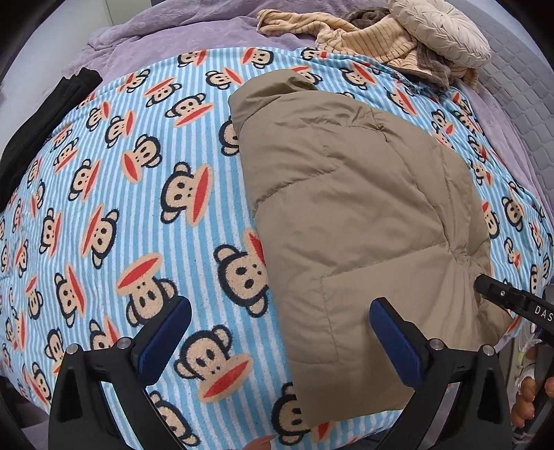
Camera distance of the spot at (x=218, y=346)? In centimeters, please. roughly 19.2 centimetres
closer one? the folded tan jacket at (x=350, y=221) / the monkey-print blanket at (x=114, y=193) the folded tan jacket
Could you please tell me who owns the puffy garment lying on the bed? The photo can't show that.
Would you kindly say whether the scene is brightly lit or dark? The scene is brightly and fairly evenly lit.
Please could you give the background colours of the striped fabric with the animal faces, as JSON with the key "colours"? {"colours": ["blue", "white"]}
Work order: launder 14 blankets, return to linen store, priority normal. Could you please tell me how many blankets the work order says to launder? The work order says to launder 14 blankets.
